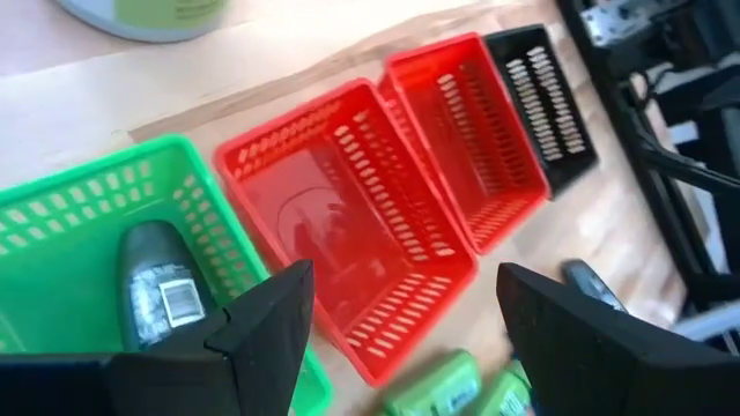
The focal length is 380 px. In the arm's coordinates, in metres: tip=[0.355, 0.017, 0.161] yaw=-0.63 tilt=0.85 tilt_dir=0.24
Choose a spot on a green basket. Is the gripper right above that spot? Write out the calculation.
Green basket: at (80, 225)
Going straight down, the gripper lands at: (244, 295)
Gap right in the picture ≈ -0.086 m
Gap up in the picture ≈ 0.031 m
Picture right, in the arm's axes = (cos(yaw), sin(yaw)) = (cos(-0.63), sin(-0.63)) = (0.808, -0.589)
Picture up, in the arm's axes = (-sin(yaw), cos(yaw)) = (0.589, 0.808)
Move = gap right × picture right + gap up × picture up = -0.086 × (0.808, -0.589) + 0.031 × (0.589, 0.808) = (-0.051, 0.076) m
Target = tip + move = (0.355, 0.017) + (-0.051, 0.076) = (0.304, 0.093) m
Distance to move = √((-0.051)² + 0.076²) = 0.092 m
Lined up (within 0.02 m)? 0.092 ≥ 0.02, so no
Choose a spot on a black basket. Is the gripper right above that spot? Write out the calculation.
Black basket: at (544, 98)
Going straight down, the gripper lands at: (244, 295)
Gap right in the picture ≈ 0.280 m
Gap up in the picture ≈ 0.208 m
Picture right, in the arm's axes = (cos(yaw), sin(yaw)) = (cos(-0.63), sin(-0.63)) = (0.808, -0.589)
Picture up, in the arm's axes = (-sin(yaw), cos(yaw)) = (0.589, 0.808)
Move = gap right × picture right + gap up × picture up = 0.280 × (0.808, -0.589) + 0.208 × (0.589, 0.808) = (0.349, 0.003) m
Target = tip + move = (0.355, 0.017) + (0.349, 0.003) = (0.704, 0.020) m
Distance to move = √(0.349² + 0.003²) = 0.349 m
Lined up (within 0.02 m)? 0.349 ≥ 0.02, so no
